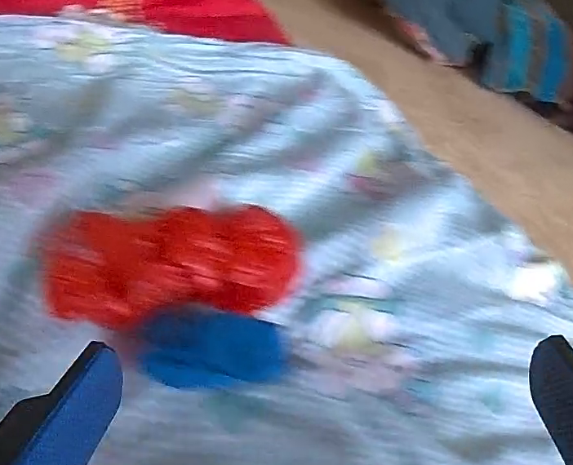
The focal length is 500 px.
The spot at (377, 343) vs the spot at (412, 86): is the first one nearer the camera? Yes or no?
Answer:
Yes
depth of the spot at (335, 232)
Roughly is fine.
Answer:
349 mm
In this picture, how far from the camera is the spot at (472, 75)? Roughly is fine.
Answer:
1016 mm
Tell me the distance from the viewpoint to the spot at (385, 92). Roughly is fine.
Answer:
736 mm
